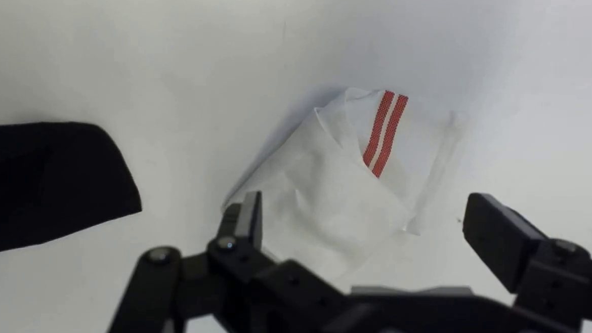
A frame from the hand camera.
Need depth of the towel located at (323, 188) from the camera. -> About 39 centimeters.
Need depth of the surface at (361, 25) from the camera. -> About 34 centimeters.
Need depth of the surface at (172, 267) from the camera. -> About 10 centimeters.
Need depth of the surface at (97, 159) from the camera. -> About 37 centimeters.
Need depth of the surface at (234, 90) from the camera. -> About 36 centimeters.
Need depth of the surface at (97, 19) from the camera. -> About 33 centimeters.
